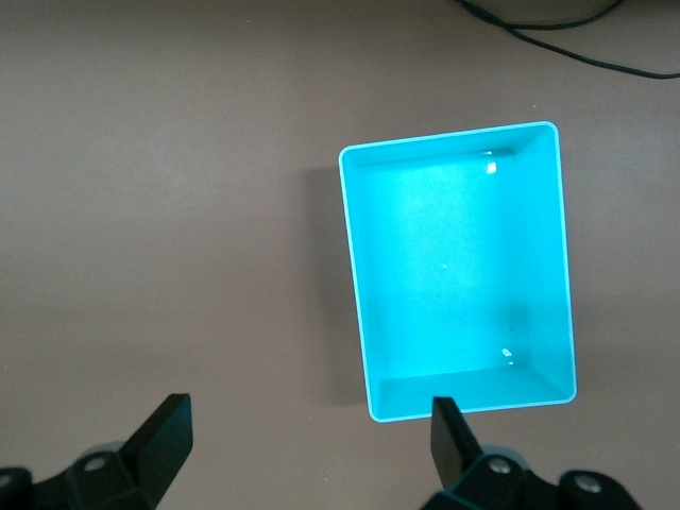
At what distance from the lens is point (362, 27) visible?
535 millimetres

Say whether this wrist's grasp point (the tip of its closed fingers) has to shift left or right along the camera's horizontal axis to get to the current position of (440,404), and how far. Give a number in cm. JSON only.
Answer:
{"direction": "right", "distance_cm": 4.4}

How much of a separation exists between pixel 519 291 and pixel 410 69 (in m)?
0.33

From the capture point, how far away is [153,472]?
0.393 feet

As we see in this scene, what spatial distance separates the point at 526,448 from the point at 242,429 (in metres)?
0.41

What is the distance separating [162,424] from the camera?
12.6cm

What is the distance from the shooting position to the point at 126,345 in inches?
23.20

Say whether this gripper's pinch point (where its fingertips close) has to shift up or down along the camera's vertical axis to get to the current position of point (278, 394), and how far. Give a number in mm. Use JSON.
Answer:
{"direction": "down", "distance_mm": 138}

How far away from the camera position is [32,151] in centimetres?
56.7

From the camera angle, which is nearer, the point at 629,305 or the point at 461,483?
the point at 461,483

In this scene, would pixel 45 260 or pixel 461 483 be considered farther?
pixel 45 260

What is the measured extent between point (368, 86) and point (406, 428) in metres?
0.48

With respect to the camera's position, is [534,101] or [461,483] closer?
[461,483]

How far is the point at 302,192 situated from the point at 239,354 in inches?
9.64

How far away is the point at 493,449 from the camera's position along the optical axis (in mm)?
574

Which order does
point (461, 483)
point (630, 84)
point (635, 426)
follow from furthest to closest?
point (635, 426) > point (630, 84) > point (461, 483)

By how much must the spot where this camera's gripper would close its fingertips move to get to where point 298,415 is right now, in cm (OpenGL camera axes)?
(-5.3, -16.9, -42.6)

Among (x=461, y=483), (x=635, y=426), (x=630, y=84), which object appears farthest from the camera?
(x=635, y=426)

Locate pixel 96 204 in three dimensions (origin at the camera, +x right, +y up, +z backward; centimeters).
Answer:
(-34.5, 7.3, -57.1)

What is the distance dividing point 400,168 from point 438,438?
0.45 metres

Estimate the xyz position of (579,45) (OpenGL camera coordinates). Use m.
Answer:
(0.306, 0.274, -0.526)

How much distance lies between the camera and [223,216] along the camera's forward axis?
0.57 meters

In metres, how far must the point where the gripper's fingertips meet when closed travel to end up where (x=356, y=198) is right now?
0.41

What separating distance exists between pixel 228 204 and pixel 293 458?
37.7 centimetres

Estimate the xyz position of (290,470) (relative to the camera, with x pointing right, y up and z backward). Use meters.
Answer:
(-0.076, -0.313, -0.599)

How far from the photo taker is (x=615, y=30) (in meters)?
0.52

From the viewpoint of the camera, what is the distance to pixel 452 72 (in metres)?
0.54
